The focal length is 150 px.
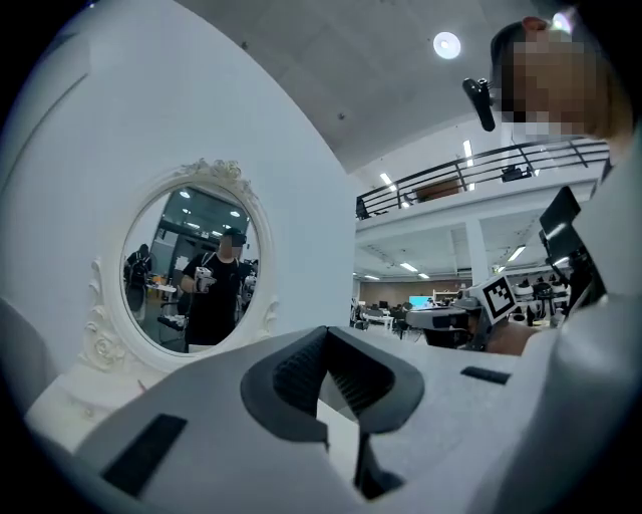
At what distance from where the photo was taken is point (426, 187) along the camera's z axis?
2664 mm

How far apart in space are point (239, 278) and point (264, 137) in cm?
65.5

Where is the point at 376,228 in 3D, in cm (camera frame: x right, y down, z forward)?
(111.7, -53.6, 307.2)

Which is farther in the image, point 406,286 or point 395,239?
point 406,286

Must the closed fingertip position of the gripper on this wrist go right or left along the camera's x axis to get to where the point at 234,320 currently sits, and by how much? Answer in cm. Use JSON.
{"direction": "left", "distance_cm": 32.0}

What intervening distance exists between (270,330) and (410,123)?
15.811ft

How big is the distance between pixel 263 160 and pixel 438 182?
3.351 m

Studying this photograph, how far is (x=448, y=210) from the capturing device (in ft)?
6.409

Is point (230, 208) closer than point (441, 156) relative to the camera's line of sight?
Yes

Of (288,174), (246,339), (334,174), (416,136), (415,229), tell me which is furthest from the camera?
(416,136)

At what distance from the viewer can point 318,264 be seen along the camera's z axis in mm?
754

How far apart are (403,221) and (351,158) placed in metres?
2.990

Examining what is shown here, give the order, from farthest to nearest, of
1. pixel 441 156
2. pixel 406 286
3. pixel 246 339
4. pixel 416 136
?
pixel 406 286 > pixel 441 156 > pixel 416 136 > pixel 246 339

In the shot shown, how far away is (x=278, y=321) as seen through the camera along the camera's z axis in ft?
1.853

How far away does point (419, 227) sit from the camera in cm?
234.7

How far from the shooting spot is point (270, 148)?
23.98 inches

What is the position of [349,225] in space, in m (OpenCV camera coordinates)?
(0.174, -0.192, 0.999)

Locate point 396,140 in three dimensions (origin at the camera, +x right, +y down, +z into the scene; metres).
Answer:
(1.911, -2.983, 3.185)

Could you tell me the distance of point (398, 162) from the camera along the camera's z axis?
13.478 ft

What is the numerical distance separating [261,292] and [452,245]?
155.54 inches

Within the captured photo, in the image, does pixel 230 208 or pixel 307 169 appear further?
pixel 307 169

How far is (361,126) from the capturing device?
353.0cm

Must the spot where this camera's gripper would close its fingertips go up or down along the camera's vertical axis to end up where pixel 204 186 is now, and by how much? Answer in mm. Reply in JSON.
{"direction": "up", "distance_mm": 286}

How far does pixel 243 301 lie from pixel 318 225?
506mm

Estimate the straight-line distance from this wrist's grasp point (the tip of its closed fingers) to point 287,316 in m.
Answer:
0.555

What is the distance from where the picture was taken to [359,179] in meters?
5.251

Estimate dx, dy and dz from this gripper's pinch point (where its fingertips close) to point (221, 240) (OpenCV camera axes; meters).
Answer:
(-0.365, -0.100, 0.358)
